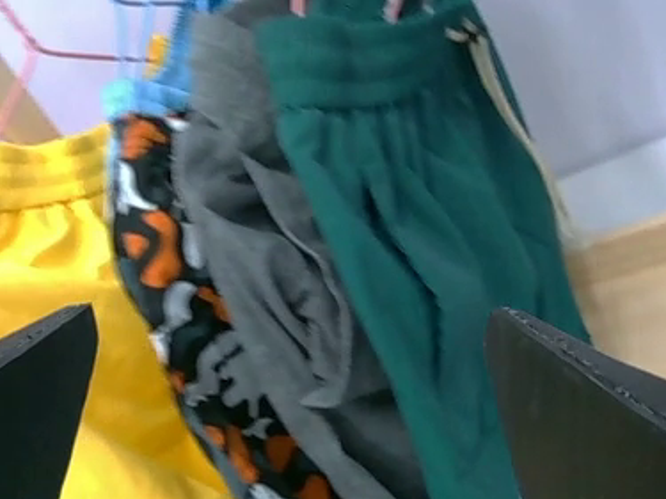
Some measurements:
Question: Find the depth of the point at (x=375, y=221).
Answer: Close to 38.1 centimeters.

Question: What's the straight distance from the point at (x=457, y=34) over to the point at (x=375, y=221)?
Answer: About 15.3 centimeters.

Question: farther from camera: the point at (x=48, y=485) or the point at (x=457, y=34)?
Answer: The point at (x=457, y=34) is further.

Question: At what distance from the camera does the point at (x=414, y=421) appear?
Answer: Close to 37.4 centimeters.

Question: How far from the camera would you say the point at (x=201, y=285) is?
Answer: About 37.4 centimeters.

